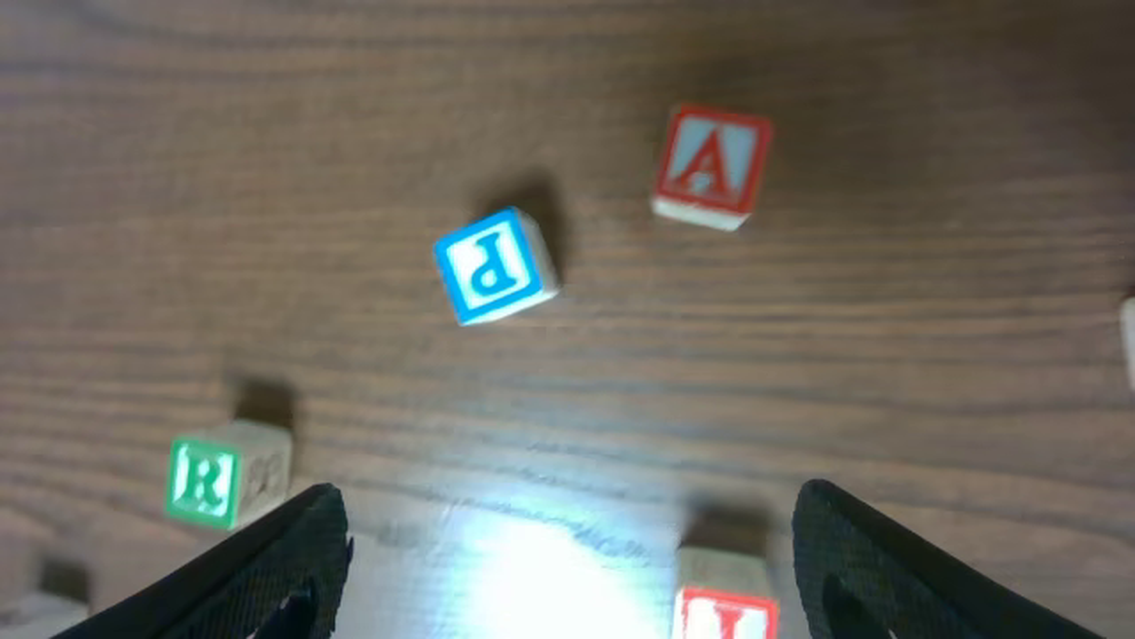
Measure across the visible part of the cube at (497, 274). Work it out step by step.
Physical span ≈ 3.1 cm
Edges: (478, 223), (512, 312)
Span in the image = √((512 - 478)² + (312 - 223)²) = 95 px
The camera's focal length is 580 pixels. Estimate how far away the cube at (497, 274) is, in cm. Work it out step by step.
Distance from the camera = focal length × physical span / span in the image = 580 × 3.1 / 95 = 18.9 cm
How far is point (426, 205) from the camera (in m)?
0.224
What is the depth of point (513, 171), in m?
0.217
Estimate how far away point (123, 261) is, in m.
0.250
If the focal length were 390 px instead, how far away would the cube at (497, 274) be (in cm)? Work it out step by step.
Distance from the camera = focal length × physical span / span in the image = 390 × 3.1 / 95 = 12.7 cm
